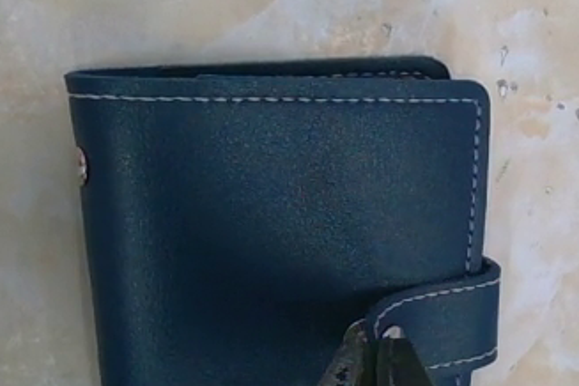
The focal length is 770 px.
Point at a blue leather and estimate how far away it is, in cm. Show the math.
Pixel: (282, 192)
Edges: (91, 283), (483, 259)
Size in pixels = √((483 - 91)² + (283 - 259)²) = 393 px
True size ≈ 7.7 cm
Depth = focal length · true size / size in pixels = 770 · 7.7 / 393 = 15.1 cm
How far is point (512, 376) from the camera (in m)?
0.189
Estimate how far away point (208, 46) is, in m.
0.144
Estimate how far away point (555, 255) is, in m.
0.183
